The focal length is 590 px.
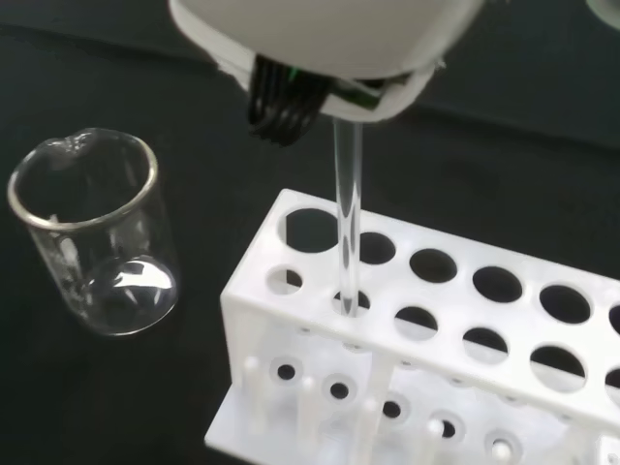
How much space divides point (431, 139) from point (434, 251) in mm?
191

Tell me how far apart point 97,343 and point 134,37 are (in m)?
0.328

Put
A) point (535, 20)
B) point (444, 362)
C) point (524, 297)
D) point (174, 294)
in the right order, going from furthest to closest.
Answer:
1. point (535, 20)
2. point (174, 294)
3. point (524, 297)
4. point (444, 362)

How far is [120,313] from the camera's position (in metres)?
0.335

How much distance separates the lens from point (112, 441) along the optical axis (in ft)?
0.996

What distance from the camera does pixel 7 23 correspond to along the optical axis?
0.566 meters

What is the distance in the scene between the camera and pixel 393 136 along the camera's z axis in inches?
18.41

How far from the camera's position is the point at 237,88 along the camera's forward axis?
0.505 metres

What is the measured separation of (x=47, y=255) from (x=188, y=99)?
0.770ft

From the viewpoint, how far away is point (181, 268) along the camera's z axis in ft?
1.237

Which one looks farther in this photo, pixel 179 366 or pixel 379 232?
pixel 179 366

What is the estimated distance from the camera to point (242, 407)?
314 millimetres

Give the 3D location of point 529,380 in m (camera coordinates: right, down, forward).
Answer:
(0.087, 0.059, 0.239)

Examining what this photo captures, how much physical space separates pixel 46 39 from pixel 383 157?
33.7 centimetres

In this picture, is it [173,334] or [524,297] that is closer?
[524,297]

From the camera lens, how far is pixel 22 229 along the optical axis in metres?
0.396

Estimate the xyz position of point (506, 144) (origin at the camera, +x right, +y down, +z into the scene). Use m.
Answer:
(0.150, -0.069, 0.462)
